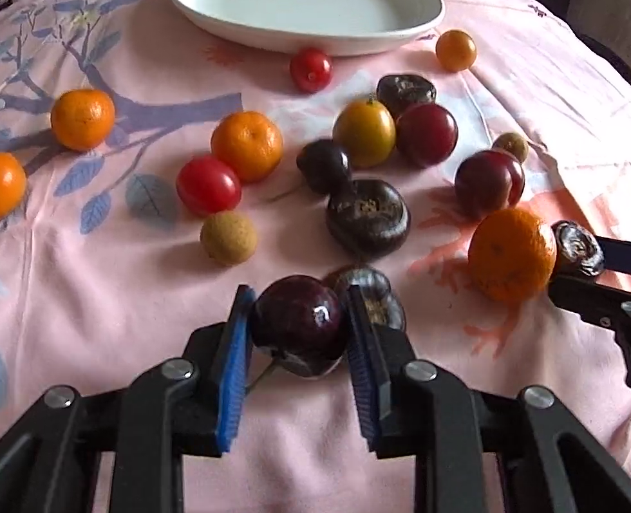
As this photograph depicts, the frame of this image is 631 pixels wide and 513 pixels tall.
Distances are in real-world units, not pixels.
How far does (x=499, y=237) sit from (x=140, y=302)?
0.168 meters

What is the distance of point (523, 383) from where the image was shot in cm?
16.6

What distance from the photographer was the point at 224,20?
234mm

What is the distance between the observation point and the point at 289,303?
0.109 m

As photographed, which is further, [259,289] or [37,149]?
[37,149]

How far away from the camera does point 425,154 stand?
0.710 ft

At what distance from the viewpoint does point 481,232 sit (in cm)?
17.9

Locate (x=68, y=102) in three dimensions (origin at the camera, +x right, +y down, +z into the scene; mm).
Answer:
(-142, -84, 182)

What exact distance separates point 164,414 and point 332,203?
0.138m

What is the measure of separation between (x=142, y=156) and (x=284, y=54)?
0.455ft

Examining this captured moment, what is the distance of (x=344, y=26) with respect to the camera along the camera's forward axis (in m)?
0.306

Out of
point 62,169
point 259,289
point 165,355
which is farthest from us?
point 62,169

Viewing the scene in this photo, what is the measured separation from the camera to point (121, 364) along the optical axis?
0.152m

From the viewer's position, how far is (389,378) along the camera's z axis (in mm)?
81

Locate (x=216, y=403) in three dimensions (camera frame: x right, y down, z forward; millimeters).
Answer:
(-19, 30, 74)

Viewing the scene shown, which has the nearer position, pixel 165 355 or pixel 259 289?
pixel 165 355

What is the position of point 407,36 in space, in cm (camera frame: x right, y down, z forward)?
(6.9, -15.8, 25.1)

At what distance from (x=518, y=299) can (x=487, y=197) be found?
2.22 inches

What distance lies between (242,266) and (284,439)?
8.2cm

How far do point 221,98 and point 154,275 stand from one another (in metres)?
0.134

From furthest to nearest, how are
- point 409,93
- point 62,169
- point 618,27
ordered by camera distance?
point 618,27 → point 409,93 → point 62,169

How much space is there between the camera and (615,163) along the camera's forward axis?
0.257 metres

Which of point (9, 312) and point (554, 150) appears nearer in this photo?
point (9, 312)
